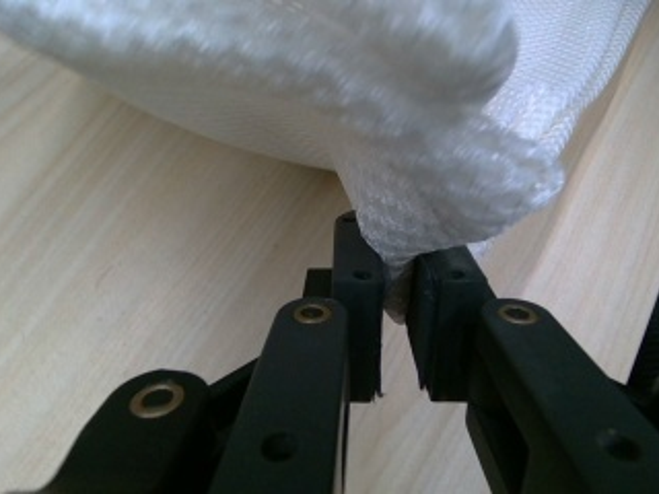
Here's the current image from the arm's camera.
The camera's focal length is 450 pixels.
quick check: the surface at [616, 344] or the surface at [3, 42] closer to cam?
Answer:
the surface at [616, 344]
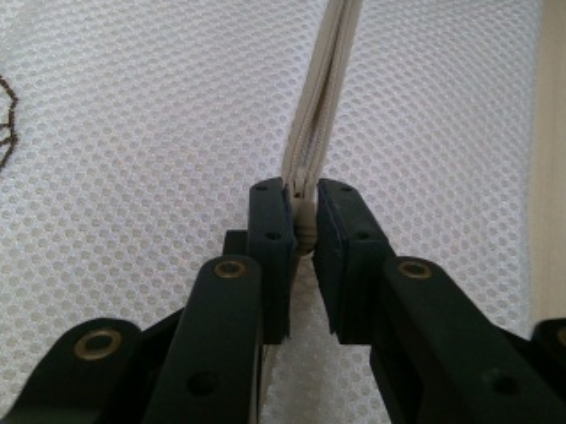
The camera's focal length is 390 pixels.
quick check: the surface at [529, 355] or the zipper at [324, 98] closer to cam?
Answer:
the surface at [529, 355]
